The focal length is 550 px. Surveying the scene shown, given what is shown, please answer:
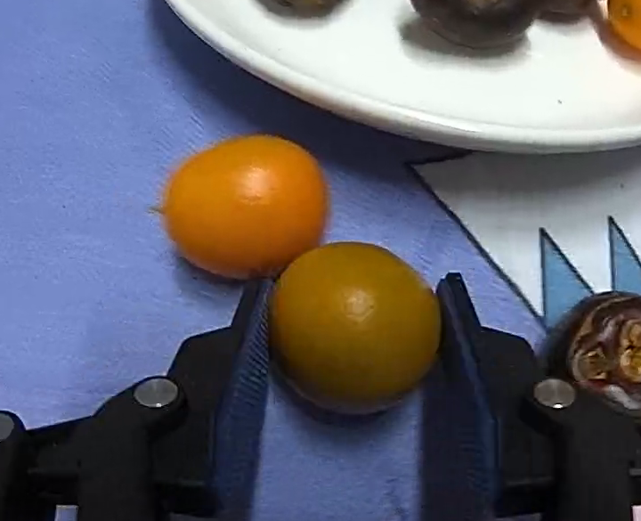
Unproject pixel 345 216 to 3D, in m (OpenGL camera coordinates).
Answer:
(0.007, 0.012, -0.150)

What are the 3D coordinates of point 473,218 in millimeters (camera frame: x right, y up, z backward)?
(43, 11, -149)

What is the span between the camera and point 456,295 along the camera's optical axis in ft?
0.37

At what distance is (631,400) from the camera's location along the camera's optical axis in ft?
0.34

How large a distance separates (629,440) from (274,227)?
8.4cm

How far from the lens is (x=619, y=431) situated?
0.231 ft

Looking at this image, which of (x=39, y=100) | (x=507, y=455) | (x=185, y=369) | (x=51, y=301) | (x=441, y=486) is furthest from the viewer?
(x=39, y=100)

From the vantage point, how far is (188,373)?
0.09m

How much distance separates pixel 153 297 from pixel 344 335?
64 mm

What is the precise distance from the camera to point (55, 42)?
0.19 metres

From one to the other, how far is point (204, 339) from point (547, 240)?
0.10 m

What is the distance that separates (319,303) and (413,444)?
4.8 centimetres

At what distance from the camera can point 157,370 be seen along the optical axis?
0.13 metres

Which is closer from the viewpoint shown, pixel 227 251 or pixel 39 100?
pixel 227 251

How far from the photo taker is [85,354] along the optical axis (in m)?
0.13

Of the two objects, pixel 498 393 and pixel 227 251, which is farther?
pixel 227 251

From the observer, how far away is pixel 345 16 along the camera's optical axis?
0.575ft
